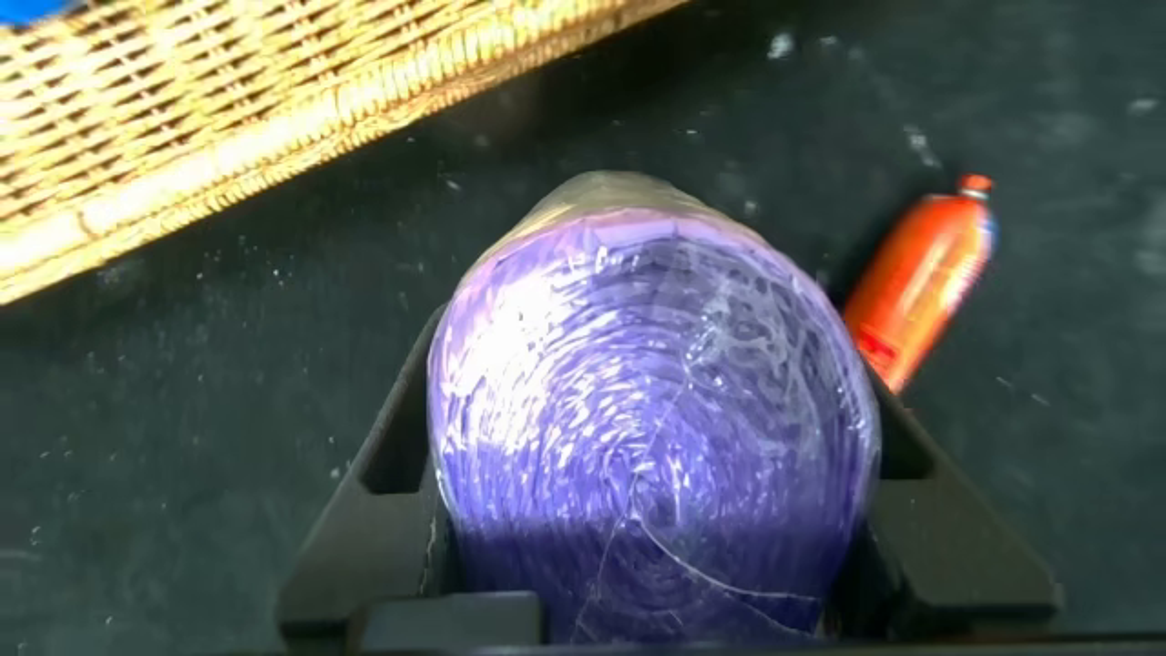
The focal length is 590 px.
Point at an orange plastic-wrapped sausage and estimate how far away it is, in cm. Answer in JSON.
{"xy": [917, 281], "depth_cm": 19.0}
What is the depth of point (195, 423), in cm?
22.3
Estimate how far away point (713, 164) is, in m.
0.200
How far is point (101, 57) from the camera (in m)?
0.175
